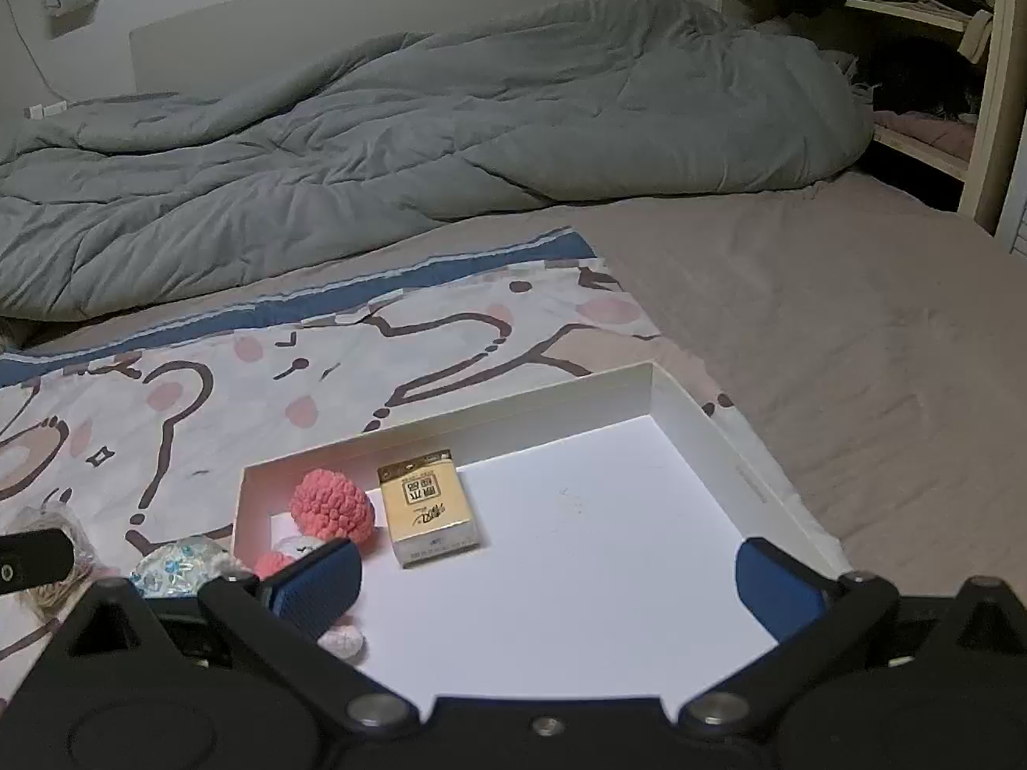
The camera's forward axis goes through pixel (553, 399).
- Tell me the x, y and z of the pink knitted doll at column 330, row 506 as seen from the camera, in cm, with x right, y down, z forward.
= [-13.7, 6.6, 33.3]
